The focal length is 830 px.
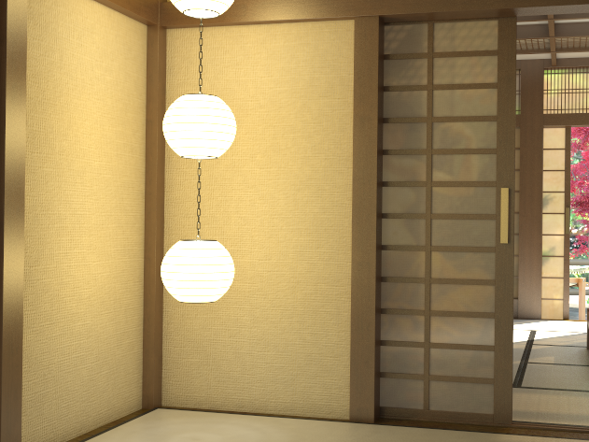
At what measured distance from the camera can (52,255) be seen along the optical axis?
406cm

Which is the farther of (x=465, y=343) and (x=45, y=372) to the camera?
(x=465, y=343)

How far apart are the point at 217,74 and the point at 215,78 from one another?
27 millimetres

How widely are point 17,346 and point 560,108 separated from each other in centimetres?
729

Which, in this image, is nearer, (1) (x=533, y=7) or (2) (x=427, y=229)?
(1) (x=533, y=7)

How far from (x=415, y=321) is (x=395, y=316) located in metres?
0.12

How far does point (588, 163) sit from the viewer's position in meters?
12.1

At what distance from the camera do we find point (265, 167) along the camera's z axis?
4.77m

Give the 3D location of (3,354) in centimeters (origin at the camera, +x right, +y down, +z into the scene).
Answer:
(-124, 57, 365)

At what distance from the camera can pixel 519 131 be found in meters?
9.49

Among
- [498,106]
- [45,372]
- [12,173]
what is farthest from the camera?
[498,106]

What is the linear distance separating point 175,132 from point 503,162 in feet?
5.80

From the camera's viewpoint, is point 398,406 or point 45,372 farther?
point 398,406

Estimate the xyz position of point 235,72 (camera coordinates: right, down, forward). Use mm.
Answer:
(-338, -860, 4830)

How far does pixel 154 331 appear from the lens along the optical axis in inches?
192

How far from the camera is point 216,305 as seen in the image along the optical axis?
4861mm

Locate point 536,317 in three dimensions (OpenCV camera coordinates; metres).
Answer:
(2.77, 1.10, 9.32)

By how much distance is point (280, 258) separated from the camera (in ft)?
15.5

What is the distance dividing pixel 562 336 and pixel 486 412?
12.2 ft

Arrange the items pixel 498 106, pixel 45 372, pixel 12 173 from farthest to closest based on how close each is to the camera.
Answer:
1. pixel 498 106
2. pixel 45 372
3. pixel 12 173

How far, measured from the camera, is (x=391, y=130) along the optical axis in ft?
15.3

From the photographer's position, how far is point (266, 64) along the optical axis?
4.77 meters

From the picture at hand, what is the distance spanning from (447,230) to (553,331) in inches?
169
